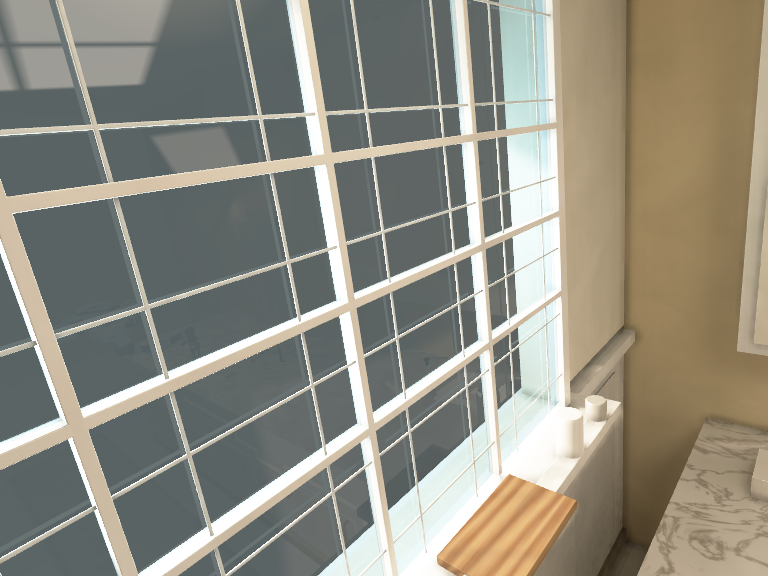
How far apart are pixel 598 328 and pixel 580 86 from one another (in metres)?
1.002

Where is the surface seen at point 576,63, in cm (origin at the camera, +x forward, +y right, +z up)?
(167.3, 67.0, 78.1)

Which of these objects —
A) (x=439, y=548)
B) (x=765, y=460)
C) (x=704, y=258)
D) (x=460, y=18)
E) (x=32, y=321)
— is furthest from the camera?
(x=704, y=258)

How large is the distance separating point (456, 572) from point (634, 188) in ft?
5.859

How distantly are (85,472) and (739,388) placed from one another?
245.7 cm

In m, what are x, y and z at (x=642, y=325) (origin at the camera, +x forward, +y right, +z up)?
(2.305, 1.239, -0.180)

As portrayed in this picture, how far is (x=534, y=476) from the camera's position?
1424mm

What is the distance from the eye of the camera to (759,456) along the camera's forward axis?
182.8 cm

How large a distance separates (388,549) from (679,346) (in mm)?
1810

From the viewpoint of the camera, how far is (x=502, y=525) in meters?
1.230

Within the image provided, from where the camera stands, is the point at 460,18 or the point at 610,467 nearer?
the point at 460,18

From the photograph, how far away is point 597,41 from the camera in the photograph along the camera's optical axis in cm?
178.9

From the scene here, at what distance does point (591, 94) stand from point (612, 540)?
2.227m

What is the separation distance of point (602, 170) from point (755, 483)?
128.3 cm

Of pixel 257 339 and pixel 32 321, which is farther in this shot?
pixel 257 339

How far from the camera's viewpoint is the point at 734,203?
6.314 ft

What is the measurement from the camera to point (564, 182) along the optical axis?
5.091 feet

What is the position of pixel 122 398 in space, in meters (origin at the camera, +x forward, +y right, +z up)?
(0.629, -0.342, -0.144)

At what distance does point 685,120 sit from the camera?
195.2cm

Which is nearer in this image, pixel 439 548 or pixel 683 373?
pixel 439 548

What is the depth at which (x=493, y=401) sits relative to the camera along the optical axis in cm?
134.7

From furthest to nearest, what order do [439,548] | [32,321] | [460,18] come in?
[439,548]
[460,18]
[32,321]

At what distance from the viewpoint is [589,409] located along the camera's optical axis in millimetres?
1608
